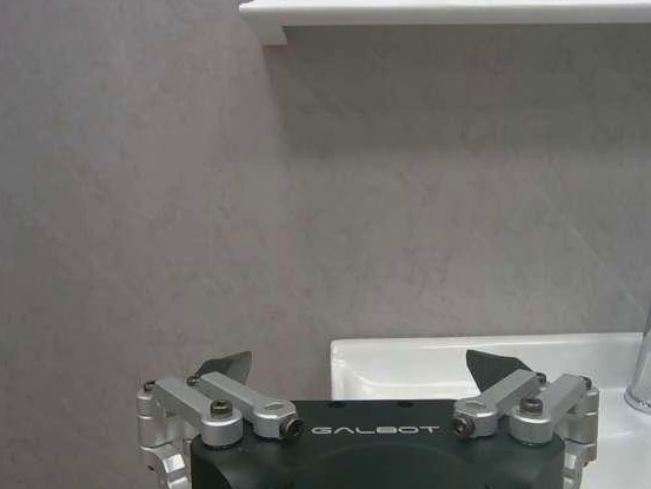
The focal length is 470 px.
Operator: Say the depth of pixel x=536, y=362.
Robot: About 593 millimetres.
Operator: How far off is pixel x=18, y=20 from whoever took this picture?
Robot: About 542 millimetres.
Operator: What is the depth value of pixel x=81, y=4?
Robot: About 537 millimetres.
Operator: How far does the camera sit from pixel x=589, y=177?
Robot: About 567 millimetres.
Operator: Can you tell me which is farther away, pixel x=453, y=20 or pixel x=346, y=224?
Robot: Pixel x=346, y=224.
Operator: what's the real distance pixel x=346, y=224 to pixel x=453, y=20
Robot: About 257 millimetres.
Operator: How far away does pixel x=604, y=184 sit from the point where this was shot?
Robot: About 569 millimetres.
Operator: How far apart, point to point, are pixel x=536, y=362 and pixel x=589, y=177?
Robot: About 245 millimetres.
